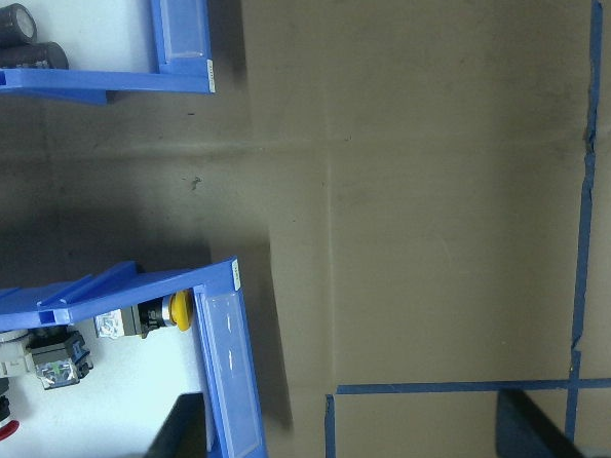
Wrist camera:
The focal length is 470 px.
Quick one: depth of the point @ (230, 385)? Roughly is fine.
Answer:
401 millimeters.
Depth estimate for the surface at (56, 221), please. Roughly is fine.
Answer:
451 millimeters.
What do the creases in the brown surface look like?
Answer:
Straight fold lines
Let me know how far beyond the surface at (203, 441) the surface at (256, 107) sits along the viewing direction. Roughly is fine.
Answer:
278 millimeters.
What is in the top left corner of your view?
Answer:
It is a blue bin with a white bottom, holding dark cylindrical objects.
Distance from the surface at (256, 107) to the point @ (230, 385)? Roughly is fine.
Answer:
242 millimeters.
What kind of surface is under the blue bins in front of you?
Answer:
Brown paper or cardboard
